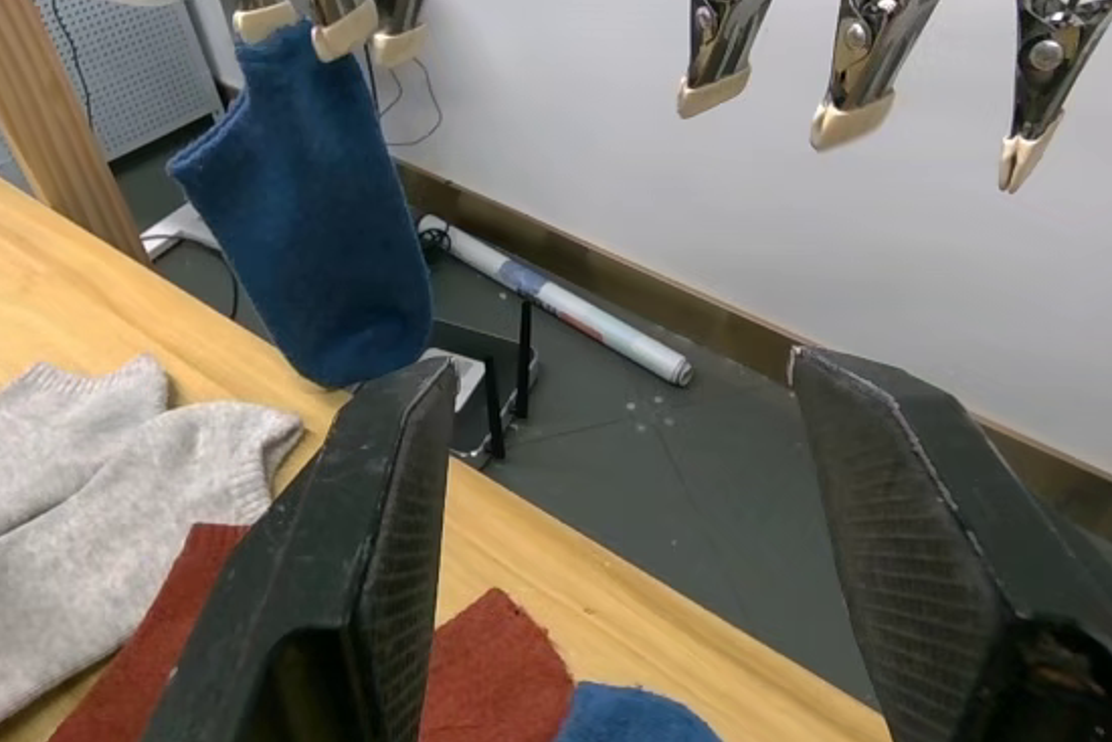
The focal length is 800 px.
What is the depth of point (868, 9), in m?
0.197
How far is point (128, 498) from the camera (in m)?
0.323
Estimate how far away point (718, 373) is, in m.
1.159
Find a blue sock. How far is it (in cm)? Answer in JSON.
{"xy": [296, 187], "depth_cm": 32.2}
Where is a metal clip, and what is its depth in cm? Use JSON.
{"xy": [884, 15], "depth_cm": 19.7}
